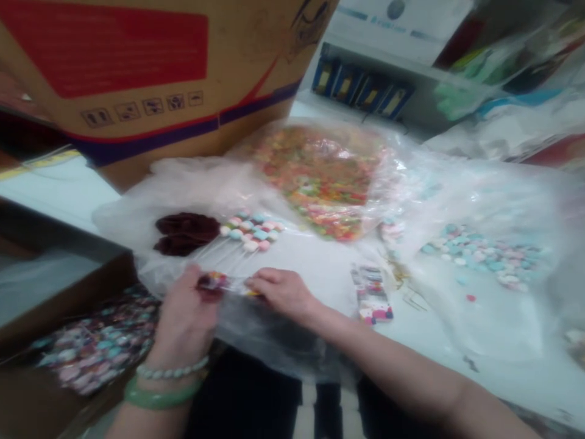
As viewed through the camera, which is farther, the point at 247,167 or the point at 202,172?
the point at 247,167

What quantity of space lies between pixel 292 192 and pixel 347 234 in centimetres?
21.1

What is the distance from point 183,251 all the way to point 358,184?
21.13 inches

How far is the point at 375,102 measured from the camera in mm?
1070

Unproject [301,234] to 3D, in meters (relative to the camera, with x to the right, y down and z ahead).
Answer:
(0.022, 0.049, 0.471)

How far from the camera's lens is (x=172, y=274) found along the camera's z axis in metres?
0.341

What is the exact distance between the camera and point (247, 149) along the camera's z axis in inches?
21.56

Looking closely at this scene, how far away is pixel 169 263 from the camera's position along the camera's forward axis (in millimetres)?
356

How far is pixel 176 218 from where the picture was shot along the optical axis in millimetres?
403

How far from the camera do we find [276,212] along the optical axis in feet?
1.655

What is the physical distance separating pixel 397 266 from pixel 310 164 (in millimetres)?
467

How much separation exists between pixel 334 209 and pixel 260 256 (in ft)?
0.812

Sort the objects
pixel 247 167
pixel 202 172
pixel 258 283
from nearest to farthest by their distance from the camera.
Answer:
pixel 258 283
pixel 202 172
pixel 247 167

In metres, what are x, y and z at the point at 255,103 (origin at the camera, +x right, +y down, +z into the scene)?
(-0.097, -0.402, 0.519)

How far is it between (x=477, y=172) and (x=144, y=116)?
79.5 centimetres

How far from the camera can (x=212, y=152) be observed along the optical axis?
526 millimetres

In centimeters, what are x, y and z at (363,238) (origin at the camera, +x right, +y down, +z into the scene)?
(18.8, 6.6, 50.2)

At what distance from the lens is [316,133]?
2.025 ft

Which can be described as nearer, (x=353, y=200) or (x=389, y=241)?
(x=389, y=241)

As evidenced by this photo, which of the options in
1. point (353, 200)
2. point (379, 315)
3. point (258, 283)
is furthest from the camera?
point (353, 200)

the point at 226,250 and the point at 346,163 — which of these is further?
the point at 346,163

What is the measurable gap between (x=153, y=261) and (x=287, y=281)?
0.270 m

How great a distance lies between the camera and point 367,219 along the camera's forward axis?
46.8 centimetres
